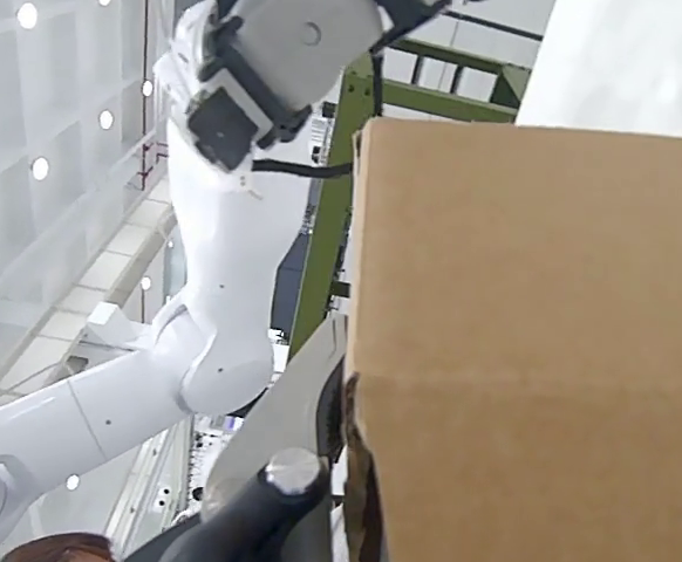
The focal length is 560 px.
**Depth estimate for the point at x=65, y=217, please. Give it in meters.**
6.25

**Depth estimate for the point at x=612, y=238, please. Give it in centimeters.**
9

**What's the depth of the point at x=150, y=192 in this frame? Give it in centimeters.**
716

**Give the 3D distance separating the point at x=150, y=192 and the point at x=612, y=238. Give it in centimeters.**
755

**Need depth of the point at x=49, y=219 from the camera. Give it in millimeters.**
6117

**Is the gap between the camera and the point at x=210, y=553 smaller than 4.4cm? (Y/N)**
N.

